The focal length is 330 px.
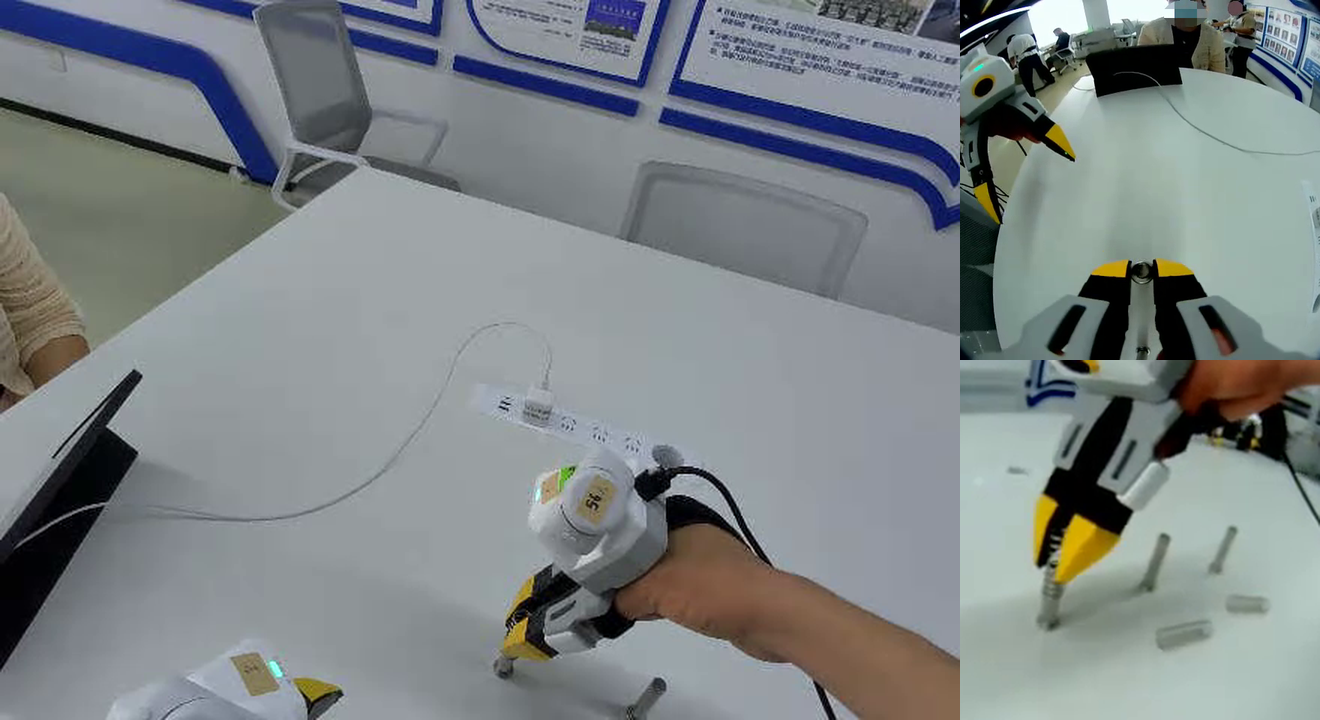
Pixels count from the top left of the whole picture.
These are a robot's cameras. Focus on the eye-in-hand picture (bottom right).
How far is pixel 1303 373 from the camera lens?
0.635 ft

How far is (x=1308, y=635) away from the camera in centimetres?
33.8

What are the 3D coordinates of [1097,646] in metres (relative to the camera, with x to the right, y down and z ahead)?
(-0.031, 0.081, 0.242)

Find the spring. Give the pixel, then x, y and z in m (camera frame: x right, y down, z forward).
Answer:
(1049, 601), at (-0.063, 0.042, 0.223)

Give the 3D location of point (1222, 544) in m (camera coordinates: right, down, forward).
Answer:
(0.098, 0.004, 0.383)

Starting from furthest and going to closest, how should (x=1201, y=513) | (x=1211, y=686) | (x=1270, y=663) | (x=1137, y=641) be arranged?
(x=1201, y=513), (x=1270, y=663), (x=1137, y=641), (x=1211, y=686)

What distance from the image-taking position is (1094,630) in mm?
255

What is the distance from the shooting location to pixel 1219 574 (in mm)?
397

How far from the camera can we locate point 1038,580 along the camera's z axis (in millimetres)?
289

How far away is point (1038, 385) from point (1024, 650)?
234.1 centimetres

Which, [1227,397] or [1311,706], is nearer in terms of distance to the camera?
[1227,397]

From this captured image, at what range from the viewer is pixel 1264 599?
0.347 m

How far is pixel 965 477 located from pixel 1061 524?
0.325 meters

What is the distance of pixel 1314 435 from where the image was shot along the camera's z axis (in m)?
2.396

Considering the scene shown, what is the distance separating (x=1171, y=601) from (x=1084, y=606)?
0.296 ft

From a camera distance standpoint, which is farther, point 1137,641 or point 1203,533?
point 1203,533

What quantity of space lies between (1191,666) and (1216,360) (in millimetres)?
222

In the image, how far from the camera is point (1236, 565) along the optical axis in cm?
43.3
